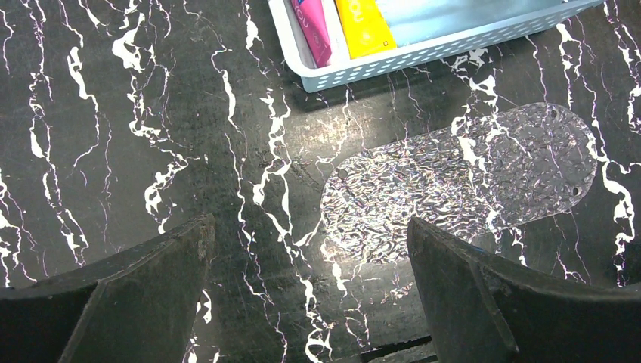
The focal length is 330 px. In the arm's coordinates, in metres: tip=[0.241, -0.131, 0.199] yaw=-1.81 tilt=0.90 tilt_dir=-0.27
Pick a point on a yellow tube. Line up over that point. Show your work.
Yellow tube: at (368, 34)
Where the gripper would land: (303, 206)
Error right in the image ≈ 0.061 m
Error up in the image ≈ 0.167 m
Image right, in the arm's axes = (cos(yaw), sin(yaw)) = (cos(-1.81), sin(-1.81)) = (-0.237, -0.972)
Image up, in the arm's axes = (-sin(yaw), cos(yaw)) = (0.972, -0.237)
Move = error right × image right + error up × image up = 0.061 × (-0.237, -0.972) + 0.167 × (0.972, -0.237) = (0.148, -0.099) m
Target = tip + move = (0.241, -0.131) + (0.148, -0.099) = (0.389, -0.230) m
Length of the move = √(0.148² + (-0.099)²) = 0.178 m
Lined up before the move (within 0.02 m)? 0.178 ≥ 0.02, so no
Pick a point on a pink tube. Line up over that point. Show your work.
Pink tube: at (319, 37)
Where the gripper would land: (303, 206)
Error right in the image ≈ 0.013 m
Error up in the image ≈ 0.154 m
Image right, in the arm's axes = (cos(yaw), sin(yaw)) = (cos(-1.81), sin(-1.81)) = (-0.237, -0.972)
Image up, in the arm's axes = (-sin(yaw), cos(yaw)) = (0.972, -0.237)
Move = error right × image right + error up × image up = 0.013 × (-0.237, -0.972) + 0.154 × (0.972, -0.237) = (0.147, -0.049) m
Target = tip + move = (0.241, -0.131) + (0.147, -0.049) = (0.388, -0.180) m
Length of the move = √(0.147² + (-0.049)²) = 0.155 m
Lined up before the move (within 0.02 m)? 0.155 ≥ 0.02, so no
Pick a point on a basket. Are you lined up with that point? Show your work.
Basket: at (510, 26)
Where the gripper would land: (303, 206)
Error right in the image ≈ 0.162 m
Error up in the image ≈ 0.147 m
Image right, in the arm's axes = (cos(yaw), sin(yaw)) = (cos(-1.81), sin(-1.81)) = (-0.237, -0.972)
Image up, in the arm's axes = (-sin(yaw), cos(yaw)) = (0.972, -0.237)
Move = error right × image right + error up × image up = 0.162 × (-0.237, -0.972) + 0.147 × (0.972, -0.237) = (0.104, -0.192) m
Target = tip + move = (0.241, -0.131) + (0.104, -0.192) = (0.345, -0.323) m
Length of the move = √(0.104² + (-0.192)²) = 0.218 m
Lined up (within 0.02 m)? 0.218 ≥ 0.02, so no
